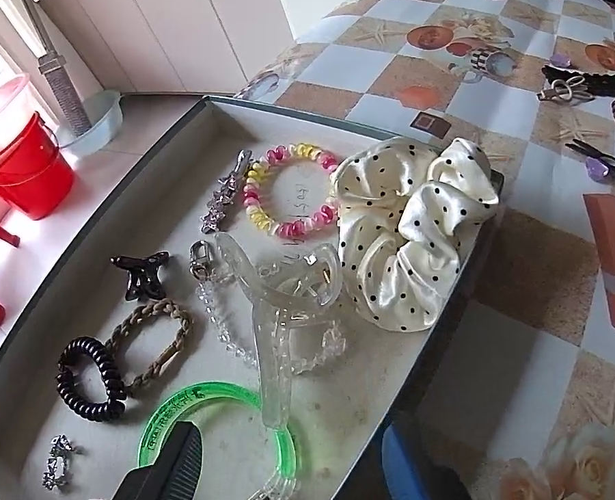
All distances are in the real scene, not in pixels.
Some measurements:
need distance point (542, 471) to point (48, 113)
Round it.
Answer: 73 inches
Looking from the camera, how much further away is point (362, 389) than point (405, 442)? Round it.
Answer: 3 inches
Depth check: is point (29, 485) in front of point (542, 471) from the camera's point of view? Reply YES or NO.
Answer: NO
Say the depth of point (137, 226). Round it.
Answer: 11 inches
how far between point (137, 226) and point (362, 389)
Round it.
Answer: 7 inches
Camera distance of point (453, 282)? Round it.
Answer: 7 inches
